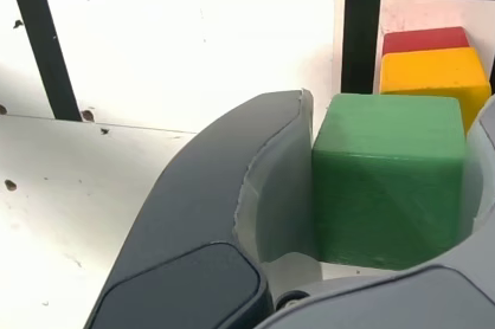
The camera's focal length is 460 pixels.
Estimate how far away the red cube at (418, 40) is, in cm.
22.2
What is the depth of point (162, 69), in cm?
27.4
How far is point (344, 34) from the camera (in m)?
0.246
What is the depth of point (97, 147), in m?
0.312
